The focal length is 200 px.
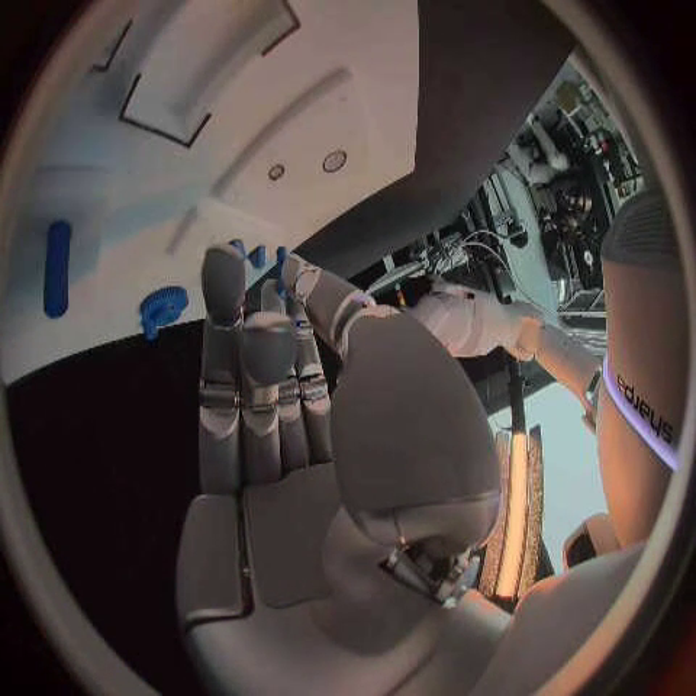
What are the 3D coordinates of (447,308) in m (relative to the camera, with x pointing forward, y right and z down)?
(0.302, 0.176, -0.054)

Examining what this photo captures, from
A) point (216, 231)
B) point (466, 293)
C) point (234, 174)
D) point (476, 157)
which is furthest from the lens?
point (466, 293)

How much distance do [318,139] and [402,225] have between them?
340mm

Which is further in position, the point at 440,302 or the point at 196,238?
the point at 440,302

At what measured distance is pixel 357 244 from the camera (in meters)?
0.391

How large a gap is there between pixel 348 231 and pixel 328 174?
16.2 centimetres

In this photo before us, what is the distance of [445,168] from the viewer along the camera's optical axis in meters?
0.221

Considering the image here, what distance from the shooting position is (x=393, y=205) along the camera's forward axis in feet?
0.930

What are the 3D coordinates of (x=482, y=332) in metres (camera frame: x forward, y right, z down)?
(0.317, 0.263, -0.023)

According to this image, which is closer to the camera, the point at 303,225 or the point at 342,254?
the point at 303,225

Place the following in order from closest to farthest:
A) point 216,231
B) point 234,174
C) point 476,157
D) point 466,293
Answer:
point 234,174
point 216,231
point 476,157
point 466,293

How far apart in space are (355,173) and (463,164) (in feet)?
0.656

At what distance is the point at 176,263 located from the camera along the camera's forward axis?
14.1 cm

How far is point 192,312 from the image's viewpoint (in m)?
0.250

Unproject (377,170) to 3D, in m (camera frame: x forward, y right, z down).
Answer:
(0.181, 0.038, -0.158)

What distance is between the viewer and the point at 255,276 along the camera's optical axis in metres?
0.276

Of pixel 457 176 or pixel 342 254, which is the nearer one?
pixel 457 176

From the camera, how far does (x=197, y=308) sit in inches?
9.80

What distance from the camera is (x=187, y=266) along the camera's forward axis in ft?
0.512

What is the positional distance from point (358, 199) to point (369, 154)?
7.5 centimetres

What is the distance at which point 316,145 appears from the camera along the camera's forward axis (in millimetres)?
116

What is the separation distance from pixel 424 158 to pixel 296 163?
168 mm

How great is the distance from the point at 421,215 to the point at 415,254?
118.7 cm
